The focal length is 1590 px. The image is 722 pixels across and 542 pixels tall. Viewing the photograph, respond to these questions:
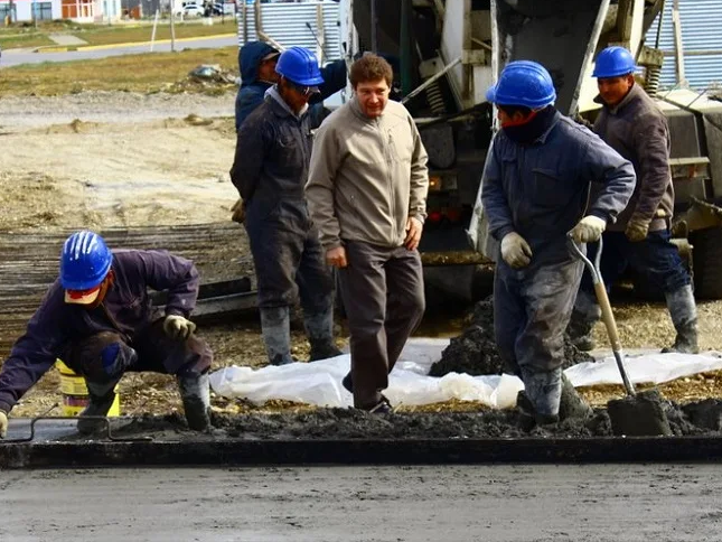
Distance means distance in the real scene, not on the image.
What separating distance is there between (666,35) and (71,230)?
1185 cm

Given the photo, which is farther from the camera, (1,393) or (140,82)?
(140,82)

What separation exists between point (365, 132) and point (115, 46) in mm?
54134

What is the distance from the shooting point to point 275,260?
9048 millimetres

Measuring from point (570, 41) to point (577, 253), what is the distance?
2.75 metres

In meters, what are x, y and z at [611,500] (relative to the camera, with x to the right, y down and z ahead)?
(0.94, 0.85, 5.97)

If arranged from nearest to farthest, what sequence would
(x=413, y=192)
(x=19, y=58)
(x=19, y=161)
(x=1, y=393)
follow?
(x=1, y=393) → (x=413, y=192) → (x=19, y=161) → (x=19, y=58)

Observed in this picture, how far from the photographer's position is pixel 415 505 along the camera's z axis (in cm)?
597

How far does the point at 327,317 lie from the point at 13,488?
322 centimetres

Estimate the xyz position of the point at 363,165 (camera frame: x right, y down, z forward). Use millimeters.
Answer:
(11, -513, 7708)

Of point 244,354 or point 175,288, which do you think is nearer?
point 175,288

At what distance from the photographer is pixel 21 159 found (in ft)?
71.4

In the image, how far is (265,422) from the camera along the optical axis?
7.31 m

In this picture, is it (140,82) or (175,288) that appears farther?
(140,82)

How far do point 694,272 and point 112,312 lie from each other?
5065 mm

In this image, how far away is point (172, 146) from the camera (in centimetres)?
2365

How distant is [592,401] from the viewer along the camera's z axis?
8409 mm

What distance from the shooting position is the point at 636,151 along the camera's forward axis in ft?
29.2

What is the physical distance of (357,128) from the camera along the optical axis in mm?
7744

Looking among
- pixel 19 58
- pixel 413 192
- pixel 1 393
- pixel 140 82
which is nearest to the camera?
pixel 1 393

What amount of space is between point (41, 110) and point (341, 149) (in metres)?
25.6

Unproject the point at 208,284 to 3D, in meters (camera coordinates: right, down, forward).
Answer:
(-1.05, 0.10, 10.94)

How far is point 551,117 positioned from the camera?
23.4 ft
